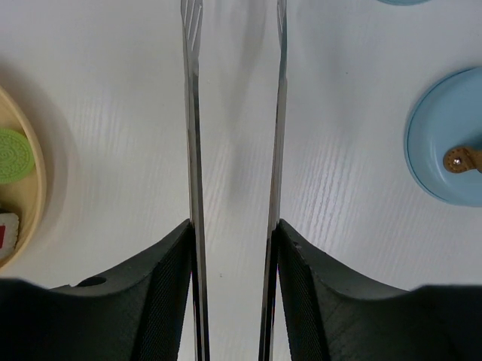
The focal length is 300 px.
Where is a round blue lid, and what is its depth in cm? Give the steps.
Position in the image: (446, 119)
Endpoints: (443, 79), (443, 200)
Size in pixels = 200 - 79 = 121 px
True size ≈ 9.4 cm
Distance = focal length · true size / size in pixels = 300 · 9.4 / 121 = 23.3 cm
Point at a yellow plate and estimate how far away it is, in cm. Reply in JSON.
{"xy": [22, 197], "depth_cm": 25.7}
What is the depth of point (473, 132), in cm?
21.5
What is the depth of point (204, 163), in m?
0.250
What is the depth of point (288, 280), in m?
0.102
